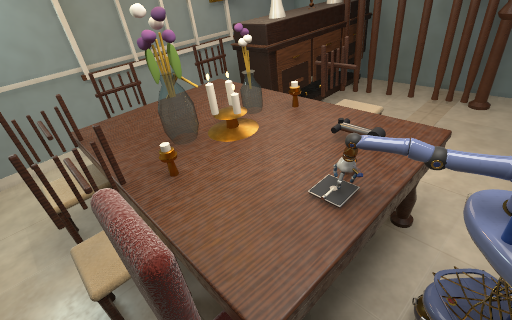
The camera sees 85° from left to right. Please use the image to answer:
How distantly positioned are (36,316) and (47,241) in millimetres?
786

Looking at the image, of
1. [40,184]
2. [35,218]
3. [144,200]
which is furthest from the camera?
[40,184]

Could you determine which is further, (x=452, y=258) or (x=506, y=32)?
(x=506, y=32)

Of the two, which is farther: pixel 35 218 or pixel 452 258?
pixel 35 218

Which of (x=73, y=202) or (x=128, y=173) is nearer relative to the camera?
(x=128, y=173)

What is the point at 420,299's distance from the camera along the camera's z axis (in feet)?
5.046

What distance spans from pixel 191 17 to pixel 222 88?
1.834 meters

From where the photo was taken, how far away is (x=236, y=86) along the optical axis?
306.7cm

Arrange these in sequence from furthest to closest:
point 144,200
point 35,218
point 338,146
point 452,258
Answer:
point 35,218, point 452,258, point 338,146, point 144,200

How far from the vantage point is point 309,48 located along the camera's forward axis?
12.039 ft

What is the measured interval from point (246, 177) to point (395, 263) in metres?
1.223

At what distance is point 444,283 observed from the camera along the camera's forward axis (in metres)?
1.492

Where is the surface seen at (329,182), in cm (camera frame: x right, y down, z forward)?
(38.4, 11.7, 144.9)

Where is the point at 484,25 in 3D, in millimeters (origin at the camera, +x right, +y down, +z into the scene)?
(2652, -1561, 3221)

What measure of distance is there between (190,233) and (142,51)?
11.295 ft

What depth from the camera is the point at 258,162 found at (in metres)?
1.730

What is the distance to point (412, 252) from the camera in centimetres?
196.7

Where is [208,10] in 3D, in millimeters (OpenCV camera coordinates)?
(-746, -2347, 4357)

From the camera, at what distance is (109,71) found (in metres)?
3.642

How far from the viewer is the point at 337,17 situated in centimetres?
390.4

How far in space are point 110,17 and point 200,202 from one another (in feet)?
10.657

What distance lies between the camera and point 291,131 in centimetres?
202.4

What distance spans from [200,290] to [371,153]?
57.04 inches
